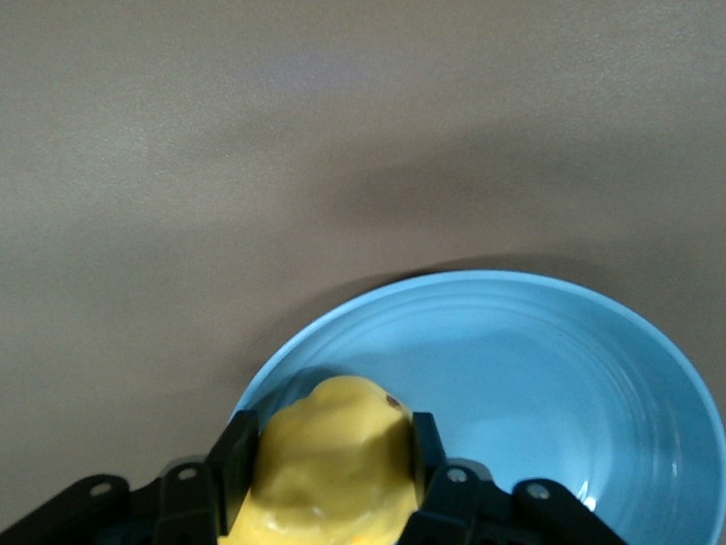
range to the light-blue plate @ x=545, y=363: 7.1 inches.
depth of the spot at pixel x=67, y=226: 6.8 inches.
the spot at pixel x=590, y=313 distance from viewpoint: 6.5 inches.
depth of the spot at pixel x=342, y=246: 6.8 inches.
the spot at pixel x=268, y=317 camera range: 7.2 inches.
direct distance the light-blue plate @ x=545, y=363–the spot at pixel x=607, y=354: 0.9 inches.
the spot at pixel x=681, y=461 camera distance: 7.0 inches.
